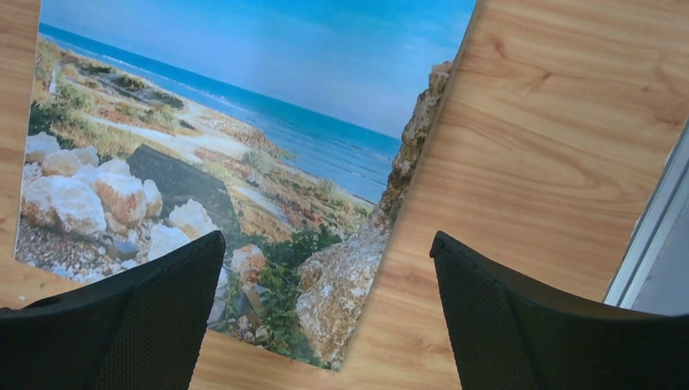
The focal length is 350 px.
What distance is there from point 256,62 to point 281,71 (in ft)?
0.065

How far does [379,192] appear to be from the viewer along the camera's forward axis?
26.4 centimetres

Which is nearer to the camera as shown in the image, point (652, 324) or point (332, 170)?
point (652, 324)

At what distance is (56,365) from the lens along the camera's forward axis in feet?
0.206

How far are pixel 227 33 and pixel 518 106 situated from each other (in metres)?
0.215

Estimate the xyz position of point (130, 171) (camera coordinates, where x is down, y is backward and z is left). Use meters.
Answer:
(-0.018, -0.277, 0.168)

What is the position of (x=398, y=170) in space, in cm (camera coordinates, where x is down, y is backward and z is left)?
(-1.7, -26.0, -4.2)

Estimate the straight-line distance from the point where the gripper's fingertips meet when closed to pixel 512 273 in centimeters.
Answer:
7.5

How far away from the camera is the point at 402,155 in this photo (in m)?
0.258

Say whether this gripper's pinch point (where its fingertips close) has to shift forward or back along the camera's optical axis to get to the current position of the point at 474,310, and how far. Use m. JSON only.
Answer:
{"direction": "back", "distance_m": 0.049}

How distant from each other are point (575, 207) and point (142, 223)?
33.8cm

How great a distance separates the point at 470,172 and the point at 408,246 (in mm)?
73

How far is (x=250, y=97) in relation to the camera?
258mm

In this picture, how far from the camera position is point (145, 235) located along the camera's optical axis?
287mm

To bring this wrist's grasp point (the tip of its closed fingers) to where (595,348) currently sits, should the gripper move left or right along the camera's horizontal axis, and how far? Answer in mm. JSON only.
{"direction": "right", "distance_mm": 45}

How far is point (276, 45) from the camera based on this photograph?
249 mm

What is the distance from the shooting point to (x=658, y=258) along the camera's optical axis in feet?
0.855

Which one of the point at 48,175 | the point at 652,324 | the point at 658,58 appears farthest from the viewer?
the point at 48,175

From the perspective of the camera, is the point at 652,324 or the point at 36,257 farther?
the point at 36,257

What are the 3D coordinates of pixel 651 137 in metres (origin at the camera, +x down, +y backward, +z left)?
(-0.039, -0.243, -0.217)

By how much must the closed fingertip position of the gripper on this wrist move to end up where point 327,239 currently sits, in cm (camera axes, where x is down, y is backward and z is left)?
(1.7, -12.6, 0.5)

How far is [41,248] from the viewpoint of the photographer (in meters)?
0.297

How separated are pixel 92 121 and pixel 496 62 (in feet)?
1.004

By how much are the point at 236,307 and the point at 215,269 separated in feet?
0.554

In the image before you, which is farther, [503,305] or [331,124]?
[331,124]

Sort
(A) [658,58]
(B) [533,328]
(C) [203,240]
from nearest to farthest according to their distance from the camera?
(B) [533,328]
(C) [203,240]
(A) [658,58]

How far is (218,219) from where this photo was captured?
279mm
